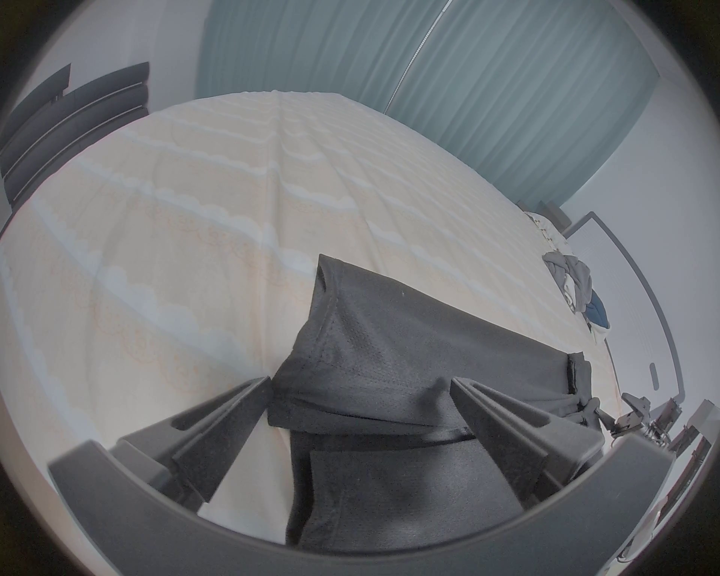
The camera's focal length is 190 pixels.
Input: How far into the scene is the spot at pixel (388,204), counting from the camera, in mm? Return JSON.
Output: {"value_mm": 220}
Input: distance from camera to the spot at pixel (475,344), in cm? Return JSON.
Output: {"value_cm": 13.9}
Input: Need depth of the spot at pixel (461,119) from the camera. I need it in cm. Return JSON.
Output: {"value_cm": 91.8}
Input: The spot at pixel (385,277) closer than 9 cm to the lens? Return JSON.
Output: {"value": false}
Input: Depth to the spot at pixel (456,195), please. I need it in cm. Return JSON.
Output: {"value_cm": 37.8}
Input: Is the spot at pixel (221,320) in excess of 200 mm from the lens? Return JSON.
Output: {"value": false}
